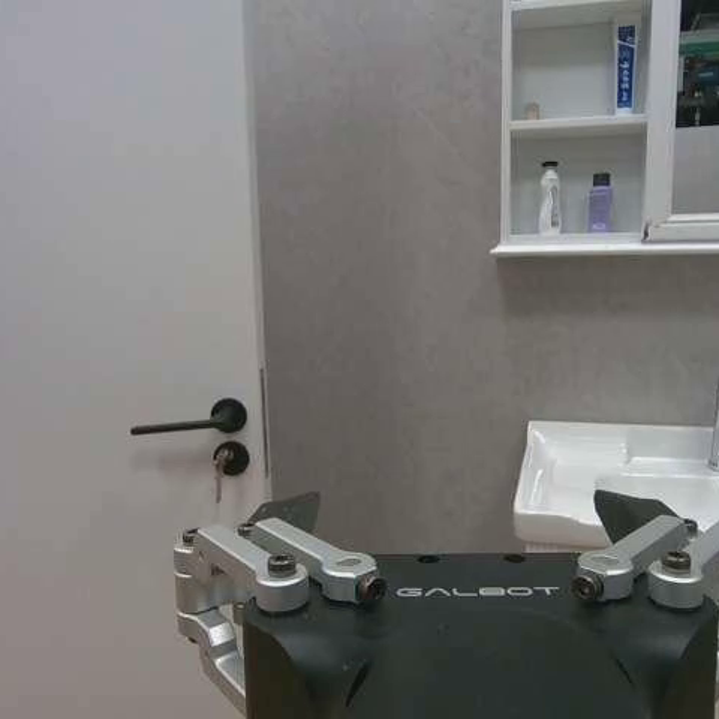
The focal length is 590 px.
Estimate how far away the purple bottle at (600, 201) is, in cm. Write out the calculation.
Actual size ≈ 10.9 cm
Opposite edges: (600, 173), (600, 231)
Size in pixels = 231 - 173 = 58 px
Depth = focal length * actual size / size in pixels = 590 * 10.9 / 58 = 110.9 cm
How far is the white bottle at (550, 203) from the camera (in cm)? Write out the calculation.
Actual size ≈ 13.5 cm
Opposite edges: (550, 162), (550, 234)
Size in pixels = 234 - 162 = 72 px
Depth = focal length * actual size / size in pixels = 590 * 13.5 / 72 = 110.6 cm
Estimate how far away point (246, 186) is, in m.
0.775
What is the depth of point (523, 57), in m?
1.181
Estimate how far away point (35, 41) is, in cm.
75.3
